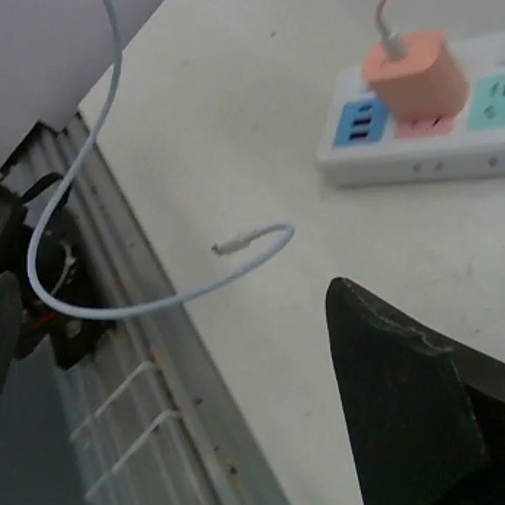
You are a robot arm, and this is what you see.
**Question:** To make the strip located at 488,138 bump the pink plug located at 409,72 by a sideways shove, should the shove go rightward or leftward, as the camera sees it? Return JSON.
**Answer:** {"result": "leftward"}

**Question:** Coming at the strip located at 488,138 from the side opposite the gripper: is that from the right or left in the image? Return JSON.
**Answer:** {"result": "right"}

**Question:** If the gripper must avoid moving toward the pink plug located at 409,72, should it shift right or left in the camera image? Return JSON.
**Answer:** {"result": "left"}

